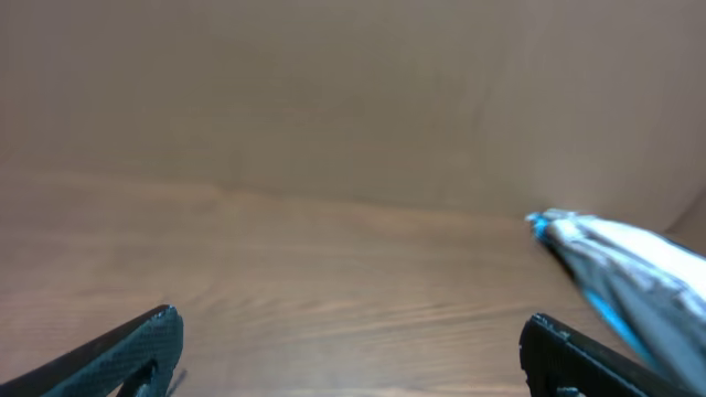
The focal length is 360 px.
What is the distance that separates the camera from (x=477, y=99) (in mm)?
610

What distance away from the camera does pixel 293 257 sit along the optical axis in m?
0.52

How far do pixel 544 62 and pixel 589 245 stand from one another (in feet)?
1.09

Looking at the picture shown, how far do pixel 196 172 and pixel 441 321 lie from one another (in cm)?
45.7

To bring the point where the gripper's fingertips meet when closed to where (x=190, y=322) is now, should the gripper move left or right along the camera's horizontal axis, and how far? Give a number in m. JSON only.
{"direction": "left", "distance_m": 0.182}

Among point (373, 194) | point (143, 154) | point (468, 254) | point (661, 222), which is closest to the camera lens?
point (143, 154)

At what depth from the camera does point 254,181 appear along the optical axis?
636 mm

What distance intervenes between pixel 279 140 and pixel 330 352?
0.34 meters

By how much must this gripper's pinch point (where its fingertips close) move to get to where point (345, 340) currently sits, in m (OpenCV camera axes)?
(-0.009, 0.134, 0.331)

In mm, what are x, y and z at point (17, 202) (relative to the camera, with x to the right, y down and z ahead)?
(-460, 4, 484)

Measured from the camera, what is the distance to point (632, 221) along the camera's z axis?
0.89m

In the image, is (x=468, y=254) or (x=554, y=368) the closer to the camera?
(x=554, y=368)

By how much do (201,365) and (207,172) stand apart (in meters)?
0.34

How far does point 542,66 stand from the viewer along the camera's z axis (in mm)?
594

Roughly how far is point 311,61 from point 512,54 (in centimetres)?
32.1

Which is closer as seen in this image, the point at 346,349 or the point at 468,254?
the point at 346,349

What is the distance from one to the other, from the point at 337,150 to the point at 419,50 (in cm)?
20.9

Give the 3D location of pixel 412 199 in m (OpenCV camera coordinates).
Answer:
(0.116, -0.001, 0.721)

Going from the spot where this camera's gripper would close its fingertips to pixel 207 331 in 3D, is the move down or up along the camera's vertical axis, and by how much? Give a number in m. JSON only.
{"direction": "down", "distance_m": 0.112}

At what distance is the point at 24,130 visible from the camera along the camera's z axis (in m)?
0.52

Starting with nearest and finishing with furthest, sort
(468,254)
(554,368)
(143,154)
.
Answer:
(554,368) → (143,154) → (468,254)

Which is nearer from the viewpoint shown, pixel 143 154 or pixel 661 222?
pixel 143 154

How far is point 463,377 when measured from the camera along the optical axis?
1.380 ft

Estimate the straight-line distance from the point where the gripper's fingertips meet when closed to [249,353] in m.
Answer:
0.34

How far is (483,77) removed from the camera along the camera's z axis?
1.929 feet

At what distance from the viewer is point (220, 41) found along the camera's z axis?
48.9 centimetres

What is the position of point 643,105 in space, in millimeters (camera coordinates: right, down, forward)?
(553, -180, 677)
